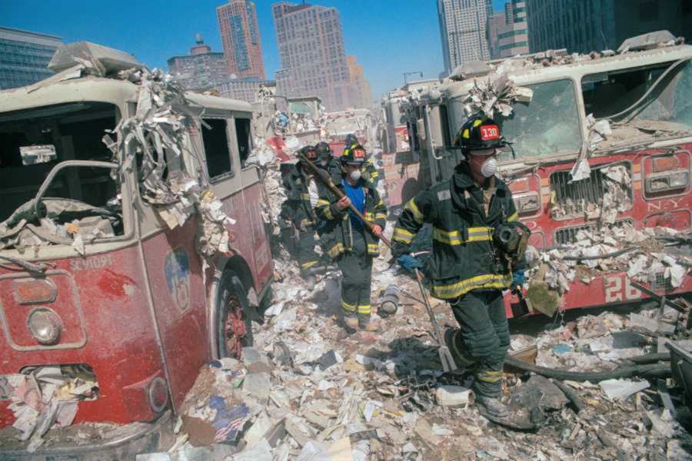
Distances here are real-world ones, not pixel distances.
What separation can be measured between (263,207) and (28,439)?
153 inches

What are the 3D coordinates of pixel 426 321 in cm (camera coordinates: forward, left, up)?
(500, -86, -98)

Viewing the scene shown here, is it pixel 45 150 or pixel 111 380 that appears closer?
pixel 111 380

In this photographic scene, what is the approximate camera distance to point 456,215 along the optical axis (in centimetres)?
300

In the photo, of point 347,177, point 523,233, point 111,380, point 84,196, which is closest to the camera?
point 111,380

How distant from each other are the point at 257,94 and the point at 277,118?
864 mm

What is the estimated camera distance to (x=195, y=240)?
3.32 m

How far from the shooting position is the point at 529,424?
302 centimetres

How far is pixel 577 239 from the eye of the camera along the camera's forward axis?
4395 mm

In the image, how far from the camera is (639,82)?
16.1ft

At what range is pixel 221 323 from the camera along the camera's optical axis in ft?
11.8

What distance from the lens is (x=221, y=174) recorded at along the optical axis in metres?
4.34

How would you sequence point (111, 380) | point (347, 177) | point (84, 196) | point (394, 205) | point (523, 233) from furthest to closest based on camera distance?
point (394, 205) → point (347, 177) → point (84, 196) → point (523, 233) → point (111, 380)

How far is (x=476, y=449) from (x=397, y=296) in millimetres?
2532

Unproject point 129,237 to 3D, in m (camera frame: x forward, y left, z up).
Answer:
(2.48, 1.16, -0.04)

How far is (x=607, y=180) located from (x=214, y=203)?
3537 millimetres

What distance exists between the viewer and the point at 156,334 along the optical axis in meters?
2.62

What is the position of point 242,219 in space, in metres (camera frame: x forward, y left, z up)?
(4.56, 1.01, 0.11)

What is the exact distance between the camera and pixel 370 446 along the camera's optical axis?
293 centimetres

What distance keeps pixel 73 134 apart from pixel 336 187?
8.03 ft

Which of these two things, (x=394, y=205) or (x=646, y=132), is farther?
(x=394, y=205)

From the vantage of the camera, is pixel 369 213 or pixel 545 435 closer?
pixel 545 435

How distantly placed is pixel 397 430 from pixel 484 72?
3703mm
